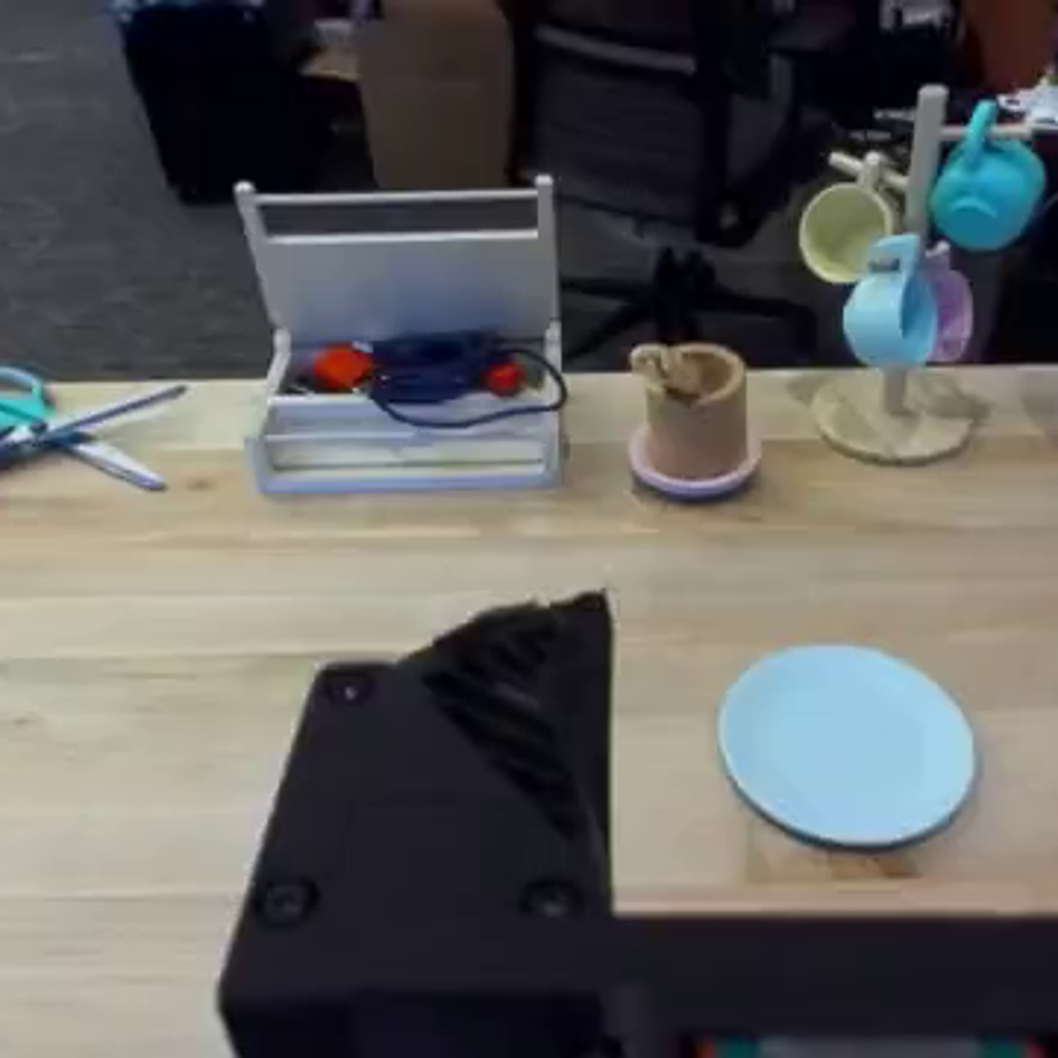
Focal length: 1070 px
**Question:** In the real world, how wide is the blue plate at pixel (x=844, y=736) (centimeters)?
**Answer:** 11.4 centimeters

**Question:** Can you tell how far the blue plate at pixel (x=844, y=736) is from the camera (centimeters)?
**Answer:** 49.6 centimeters

